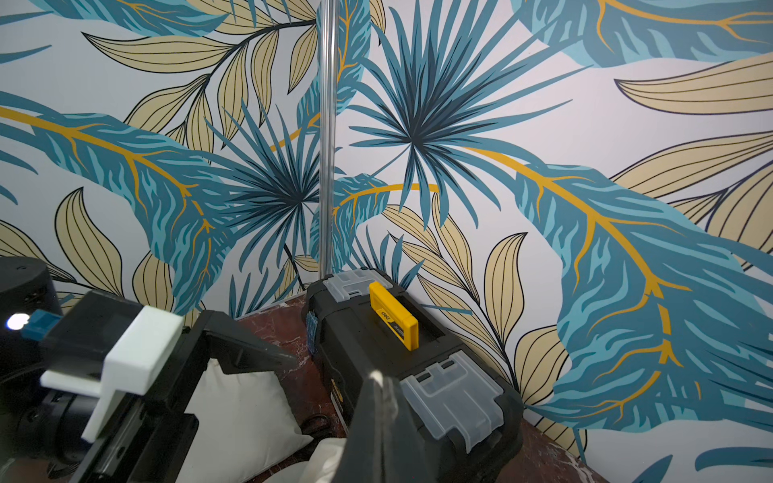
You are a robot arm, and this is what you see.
Teleop check — nudging the hand 0.6 m forward, would it still be short of the toolbox located at (363, 336)? (Y/N)
Answer: N.
Side offset from my fingertips to the toolbox located at (363, 336) in meters?
Answer: Left 0.030 m.
